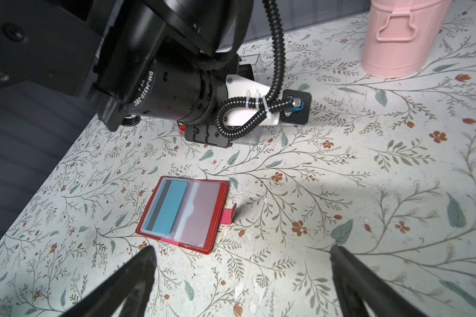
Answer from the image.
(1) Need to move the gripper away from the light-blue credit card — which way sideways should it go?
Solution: Right
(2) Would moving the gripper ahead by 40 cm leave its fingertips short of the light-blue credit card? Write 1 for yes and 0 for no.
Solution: 0
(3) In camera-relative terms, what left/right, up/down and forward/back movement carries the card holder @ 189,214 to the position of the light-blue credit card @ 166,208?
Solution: 4.3 cm to the left, then 0.5 cm up, then 1.5 cm forward
